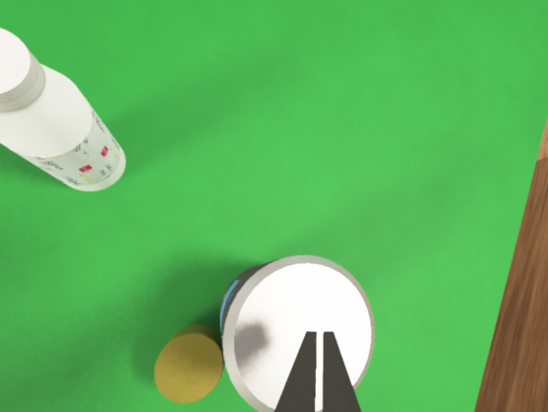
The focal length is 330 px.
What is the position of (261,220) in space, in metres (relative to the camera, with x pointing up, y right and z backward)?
(-0.011, -0.008, -0.268)

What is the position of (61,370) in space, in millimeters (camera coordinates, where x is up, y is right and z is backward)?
(-101, -129, -230)

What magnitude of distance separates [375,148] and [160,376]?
0.780 feet

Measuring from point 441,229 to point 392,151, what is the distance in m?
0.087

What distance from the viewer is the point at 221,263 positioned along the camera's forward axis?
25.7 centimetres

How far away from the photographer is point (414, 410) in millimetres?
255

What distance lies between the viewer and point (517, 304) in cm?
60.5

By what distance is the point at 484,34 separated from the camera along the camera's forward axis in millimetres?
352

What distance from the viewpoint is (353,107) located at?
30.3cm

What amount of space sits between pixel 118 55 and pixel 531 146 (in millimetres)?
412

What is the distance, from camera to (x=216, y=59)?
0.951ft

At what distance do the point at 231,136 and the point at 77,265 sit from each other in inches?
5.48

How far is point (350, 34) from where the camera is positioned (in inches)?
12.56

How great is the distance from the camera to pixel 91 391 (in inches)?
9.04
